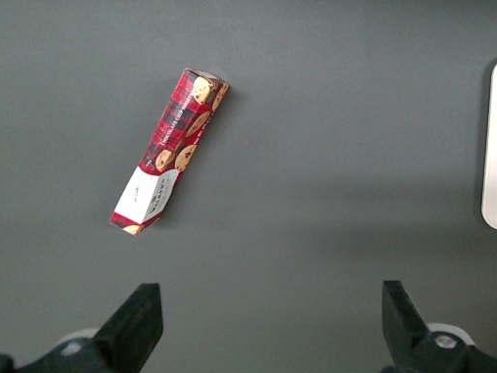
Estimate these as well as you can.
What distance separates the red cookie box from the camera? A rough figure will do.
18 inches
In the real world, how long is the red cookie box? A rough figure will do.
9 inches
